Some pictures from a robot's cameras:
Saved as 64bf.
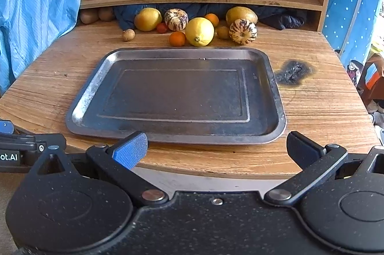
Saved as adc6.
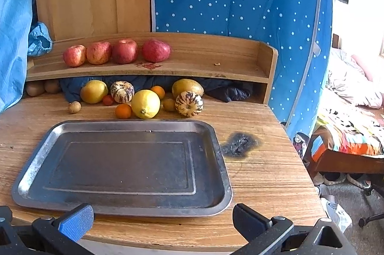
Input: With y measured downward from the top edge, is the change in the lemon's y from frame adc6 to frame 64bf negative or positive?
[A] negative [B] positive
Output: A
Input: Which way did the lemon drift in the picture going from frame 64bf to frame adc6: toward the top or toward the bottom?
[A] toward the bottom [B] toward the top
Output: A
